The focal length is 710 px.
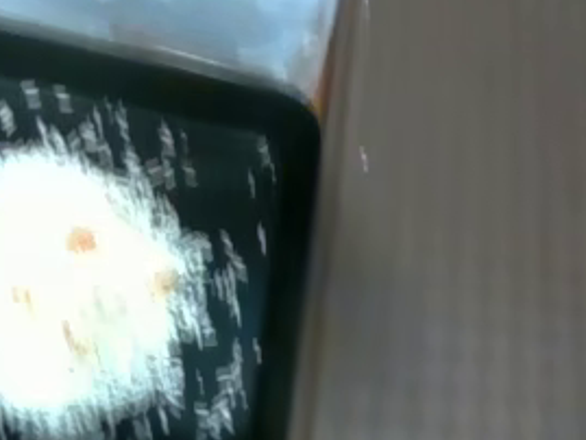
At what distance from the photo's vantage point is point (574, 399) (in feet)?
1.167

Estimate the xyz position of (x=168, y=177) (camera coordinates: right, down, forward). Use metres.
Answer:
(-0.061, -0.021, 0.346)

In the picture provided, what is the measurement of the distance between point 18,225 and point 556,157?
0.291 m

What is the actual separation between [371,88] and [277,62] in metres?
0.055

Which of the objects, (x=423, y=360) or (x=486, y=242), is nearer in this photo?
(x=423, y=360)

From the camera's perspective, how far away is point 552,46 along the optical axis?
1.431 ft

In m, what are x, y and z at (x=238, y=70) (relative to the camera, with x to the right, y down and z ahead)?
(-0.029, -0.079, 0.372)

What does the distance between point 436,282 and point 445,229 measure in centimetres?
3.0

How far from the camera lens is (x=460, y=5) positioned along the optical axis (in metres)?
0.430

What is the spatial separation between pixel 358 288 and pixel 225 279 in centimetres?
6.6

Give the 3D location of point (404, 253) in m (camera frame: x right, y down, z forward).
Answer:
(0.057, 0.017, 0.362)

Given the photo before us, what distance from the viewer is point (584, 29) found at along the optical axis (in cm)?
44.8

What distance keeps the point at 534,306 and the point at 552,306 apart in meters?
0.010

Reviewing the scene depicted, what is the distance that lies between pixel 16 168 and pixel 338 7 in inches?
7.81

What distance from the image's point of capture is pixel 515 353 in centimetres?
35.7

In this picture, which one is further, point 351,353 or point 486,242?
point 486,242

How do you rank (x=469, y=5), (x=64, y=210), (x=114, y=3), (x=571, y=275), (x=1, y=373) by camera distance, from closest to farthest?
(x=1, y=373), (x=64, y=210), (x=114, y=3), (x=571, y=275), (x=469, y=5)

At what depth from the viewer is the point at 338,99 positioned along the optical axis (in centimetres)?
38.3

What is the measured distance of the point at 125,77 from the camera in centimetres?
34.2

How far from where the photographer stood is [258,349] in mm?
329

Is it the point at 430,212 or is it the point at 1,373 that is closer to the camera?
the point at 1,373

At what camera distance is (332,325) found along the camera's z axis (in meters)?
0.339

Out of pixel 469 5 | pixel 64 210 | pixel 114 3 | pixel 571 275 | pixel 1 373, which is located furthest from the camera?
pixel 469 5
